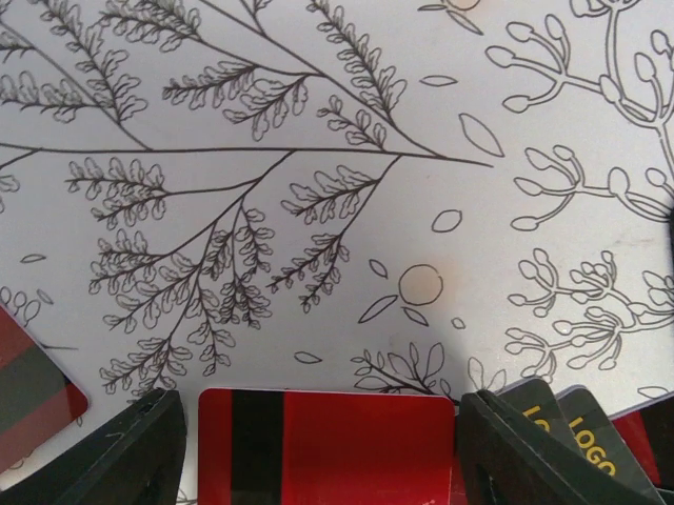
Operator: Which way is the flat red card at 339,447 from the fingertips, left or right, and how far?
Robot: right: 0.4 cm
